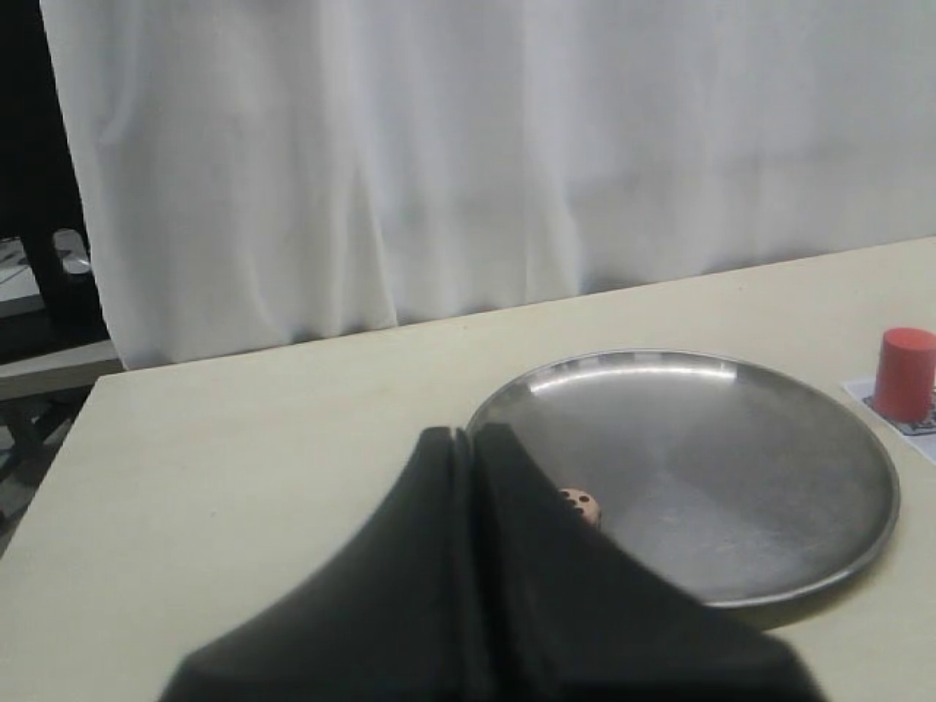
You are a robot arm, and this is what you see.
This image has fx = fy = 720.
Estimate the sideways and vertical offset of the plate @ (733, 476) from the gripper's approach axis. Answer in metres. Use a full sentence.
To line the gripper up with the plate @ (733, 476) in its own frame, it should move 0.160 m to the right and 0.170 m down.
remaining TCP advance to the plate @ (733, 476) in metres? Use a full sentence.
Depth-wise, along the approach, the plate lies in front of the fingers by 0.274 m.
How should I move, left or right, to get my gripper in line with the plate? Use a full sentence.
Relative to the gripper, the plate is on the right.
